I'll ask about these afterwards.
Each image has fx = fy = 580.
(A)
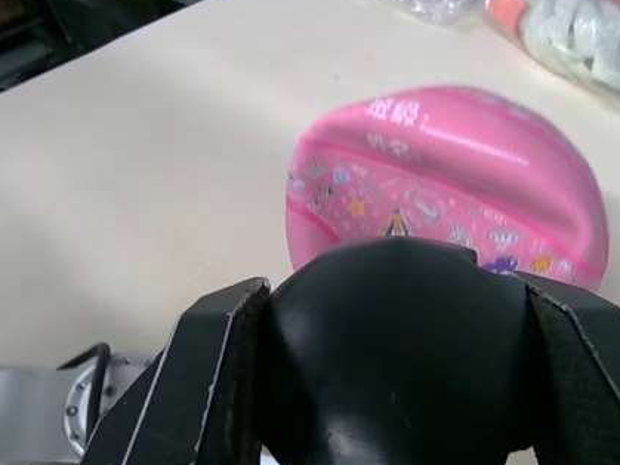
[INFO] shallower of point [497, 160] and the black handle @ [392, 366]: black handle @ [392, 366]
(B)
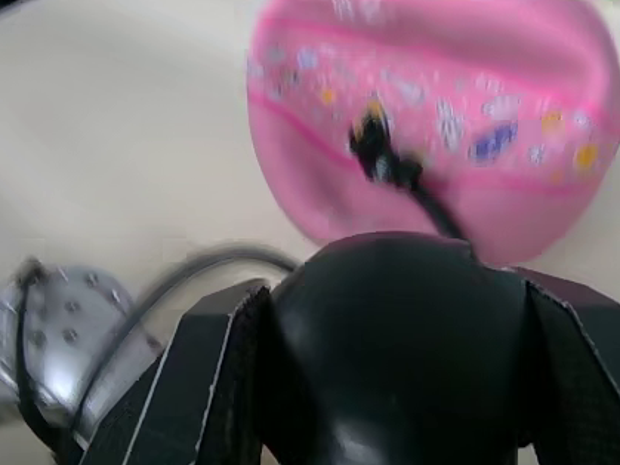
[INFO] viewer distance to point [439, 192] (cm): 25.4
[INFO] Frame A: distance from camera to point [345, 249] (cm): 9.3
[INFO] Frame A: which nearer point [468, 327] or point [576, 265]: point [468, 327]
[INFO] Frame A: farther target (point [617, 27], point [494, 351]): point [617, 27]
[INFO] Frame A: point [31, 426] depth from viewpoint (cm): 24.8
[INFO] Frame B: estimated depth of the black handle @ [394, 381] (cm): 7.3
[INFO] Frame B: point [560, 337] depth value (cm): 7.6
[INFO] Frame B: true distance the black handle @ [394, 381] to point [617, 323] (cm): 2.9
